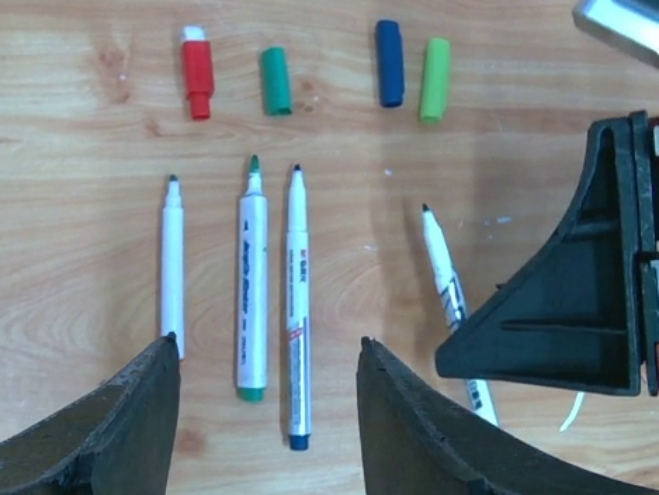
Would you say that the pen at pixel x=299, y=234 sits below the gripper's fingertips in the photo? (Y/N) N.
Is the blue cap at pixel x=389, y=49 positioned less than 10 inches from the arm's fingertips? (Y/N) Y.
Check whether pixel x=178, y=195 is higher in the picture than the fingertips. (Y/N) Y.
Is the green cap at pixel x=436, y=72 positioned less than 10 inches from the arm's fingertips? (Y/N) Y.
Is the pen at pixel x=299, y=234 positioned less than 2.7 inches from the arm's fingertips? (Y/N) N.
